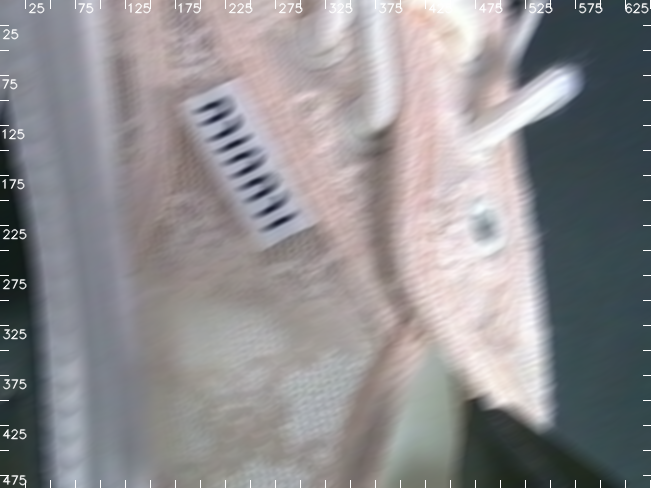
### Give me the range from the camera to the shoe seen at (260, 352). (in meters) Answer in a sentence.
From the viewpoint of this photo, the shoe seen at (260, 352) is 0.108 m away.

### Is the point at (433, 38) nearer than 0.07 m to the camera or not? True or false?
false

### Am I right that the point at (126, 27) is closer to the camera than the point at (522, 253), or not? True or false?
true

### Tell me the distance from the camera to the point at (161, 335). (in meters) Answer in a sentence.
From the viewpoint of this photo, the point at (161, 335) is 0.110 m away.

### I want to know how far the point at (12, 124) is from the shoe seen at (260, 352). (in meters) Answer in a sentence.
Measured point to point, the point at (12, 124) and the shoe seen at (260, 352) are 0.054 m apart.

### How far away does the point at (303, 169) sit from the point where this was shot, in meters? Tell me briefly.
The depth at the point at (303, 169) is 0.109 m.

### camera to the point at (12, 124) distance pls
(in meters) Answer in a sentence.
The z-distance from the camera to the point at (12, 124) is 0.113 m.

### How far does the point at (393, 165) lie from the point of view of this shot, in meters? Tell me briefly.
The depth at the point at (393, 165) is 0.110 m.

